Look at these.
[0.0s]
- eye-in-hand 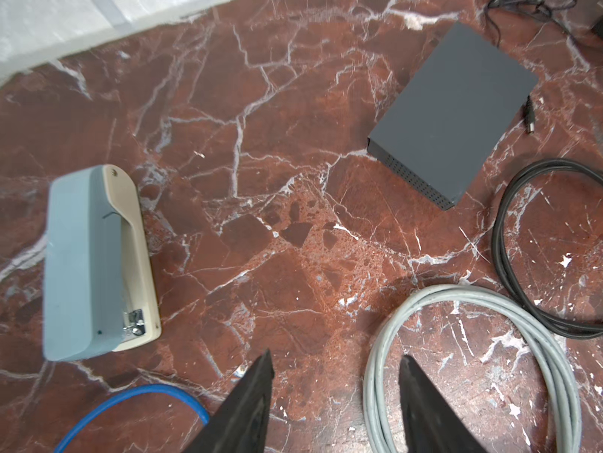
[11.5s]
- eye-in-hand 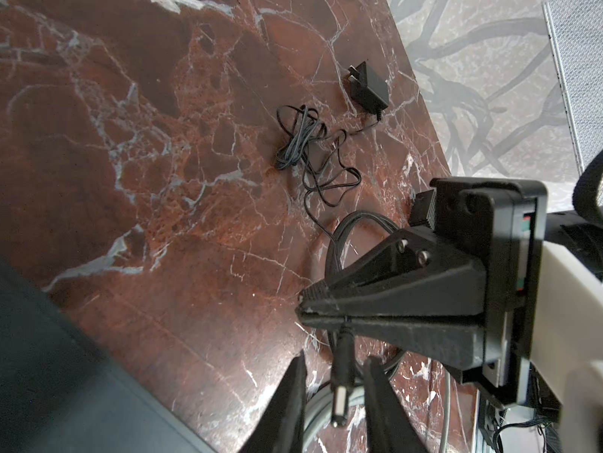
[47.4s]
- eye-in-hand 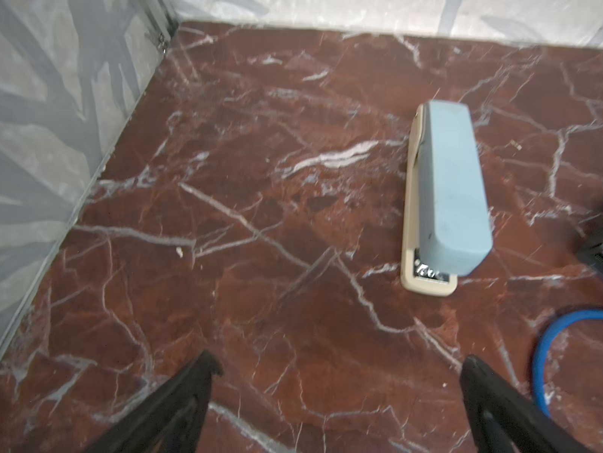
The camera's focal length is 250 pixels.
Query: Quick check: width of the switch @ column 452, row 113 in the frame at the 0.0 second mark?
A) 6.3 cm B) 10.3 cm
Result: B
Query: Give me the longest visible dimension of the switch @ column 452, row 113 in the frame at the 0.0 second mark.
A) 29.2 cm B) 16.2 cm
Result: B
